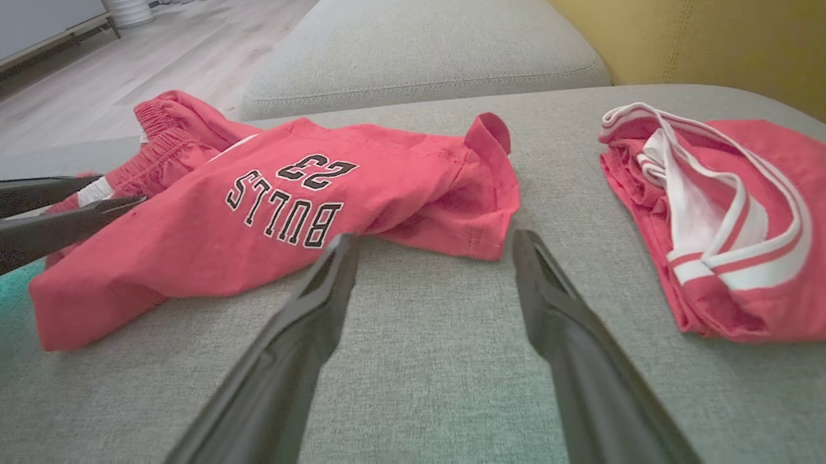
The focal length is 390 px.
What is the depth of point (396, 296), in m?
0.194
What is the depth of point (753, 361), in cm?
15.9
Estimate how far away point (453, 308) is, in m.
0.187
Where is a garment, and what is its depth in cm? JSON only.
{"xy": [308, 182], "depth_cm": 20.4}
